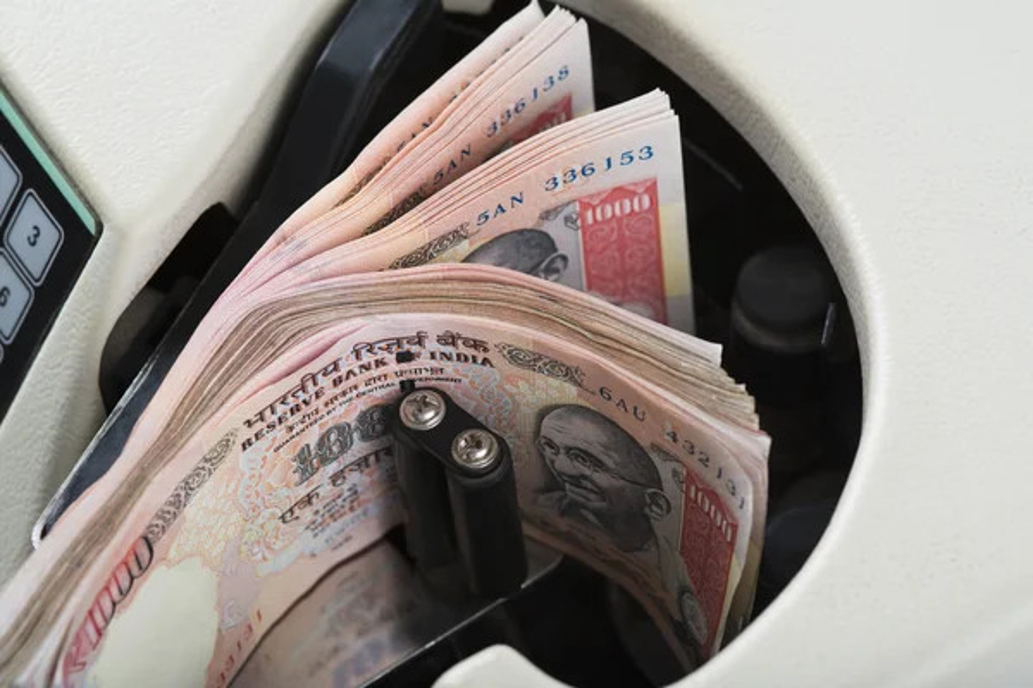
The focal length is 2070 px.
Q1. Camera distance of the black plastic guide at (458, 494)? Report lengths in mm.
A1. It's 371 millimetres away.

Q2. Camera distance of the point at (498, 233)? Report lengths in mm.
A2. It's 381 millimetres away.

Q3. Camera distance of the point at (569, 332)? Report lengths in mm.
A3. It's 361 millimetres away.

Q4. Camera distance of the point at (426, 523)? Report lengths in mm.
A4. It's 394 millimetres away.

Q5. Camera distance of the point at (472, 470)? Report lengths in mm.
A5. It's 366 millimetres away.

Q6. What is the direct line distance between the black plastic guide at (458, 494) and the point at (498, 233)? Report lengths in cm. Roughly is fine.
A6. That's roughly 5 centimetres.

